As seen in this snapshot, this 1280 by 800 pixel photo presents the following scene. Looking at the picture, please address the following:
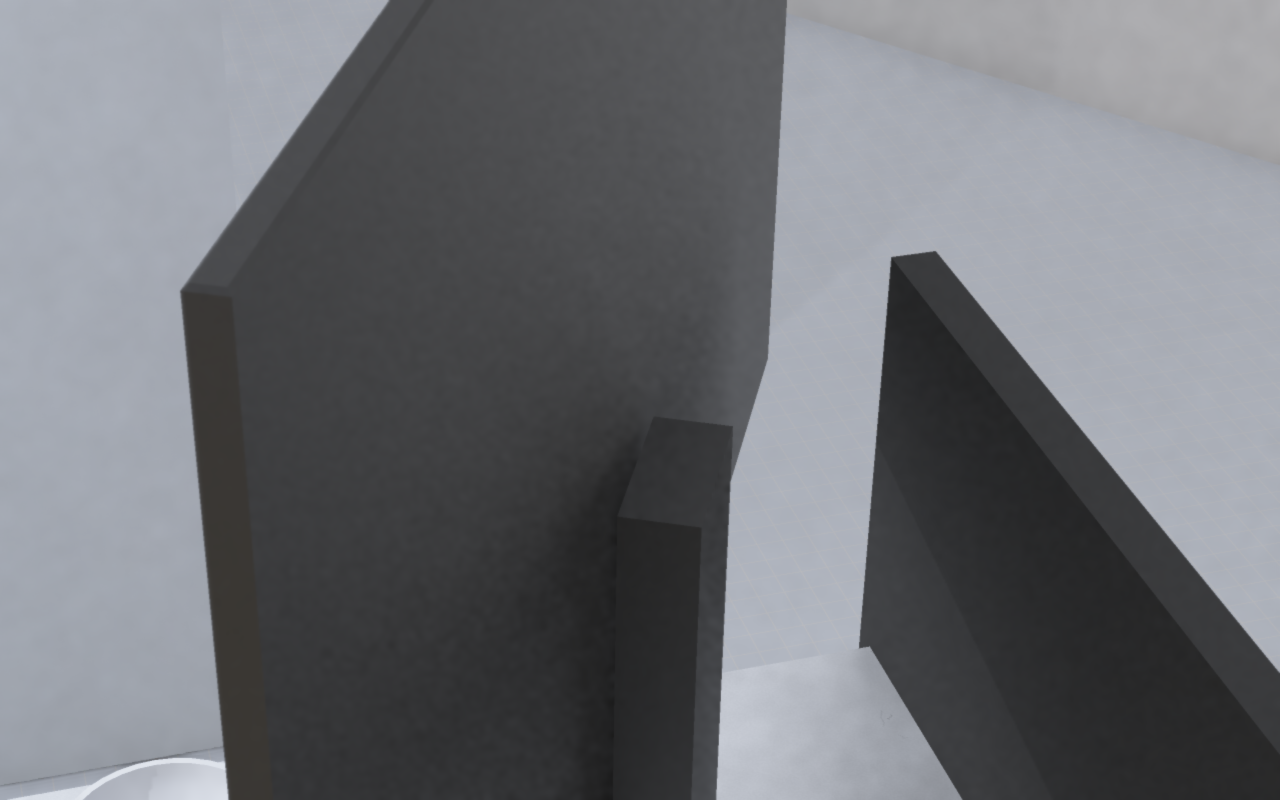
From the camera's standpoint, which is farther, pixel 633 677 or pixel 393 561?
pixel 633 677

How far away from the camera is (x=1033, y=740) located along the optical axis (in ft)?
3.13

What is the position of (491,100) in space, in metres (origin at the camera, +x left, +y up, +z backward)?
(0.031, 0.062, -0.509)

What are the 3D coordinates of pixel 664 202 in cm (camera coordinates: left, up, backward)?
(-0.7, 6.0, -74.7)

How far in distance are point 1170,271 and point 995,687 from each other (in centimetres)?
196.8

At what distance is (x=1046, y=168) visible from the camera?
309.1cm

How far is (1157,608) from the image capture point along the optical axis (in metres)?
0.83

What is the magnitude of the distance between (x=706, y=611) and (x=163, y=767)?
0.35 meters

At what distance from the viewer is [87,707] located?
6.799 ft

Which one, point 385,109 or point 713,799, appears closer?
point 385,109

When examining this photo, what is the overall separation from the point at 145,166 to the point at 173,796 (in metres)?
0.89

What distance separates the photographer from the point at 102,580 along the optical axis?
201.0cm

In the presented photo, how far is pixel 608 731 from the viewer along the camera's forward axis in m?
0.77

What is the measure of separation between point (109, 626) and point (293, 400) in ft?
5.55

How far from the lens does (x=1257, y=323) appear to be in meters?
2.78

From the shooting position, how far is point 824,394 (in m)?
2.64

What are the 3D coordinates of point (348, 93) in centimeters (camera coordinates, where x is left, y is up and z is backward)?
(4.9, 5.2, -41.9)

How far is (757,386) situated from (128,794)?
1.021 feet

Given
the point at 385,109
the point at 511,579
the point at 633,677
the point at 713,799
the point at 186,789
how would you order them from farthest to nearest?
the point at 186,789, the point at 713,799, the point at 633,677, the point at 511,579, the point at 385,109

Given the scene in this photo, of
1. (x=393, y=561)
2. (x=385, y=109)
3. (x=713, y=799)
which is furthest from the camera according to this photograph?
(x=713, y=799)

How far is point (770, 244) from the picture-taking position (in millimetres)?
1038

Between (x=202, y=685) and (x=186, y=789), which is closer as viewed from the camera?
(x=186, y=789)

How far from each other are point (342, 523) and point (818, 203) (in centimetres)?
259.3
